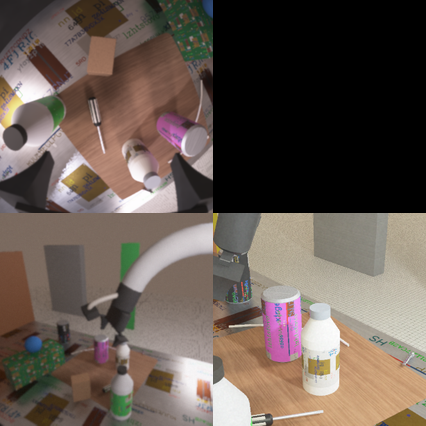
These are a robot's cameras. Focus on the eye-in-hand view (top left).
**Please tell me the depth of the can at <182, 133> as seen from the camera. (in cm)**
23.6

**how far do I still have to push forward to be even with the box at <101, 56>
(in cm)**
16.2

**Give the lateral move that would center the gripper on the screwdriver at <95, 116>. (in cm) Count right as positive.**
-3.9

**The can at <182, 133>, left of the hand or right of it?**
right

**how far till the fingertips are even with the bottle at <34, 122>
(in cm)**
6.2

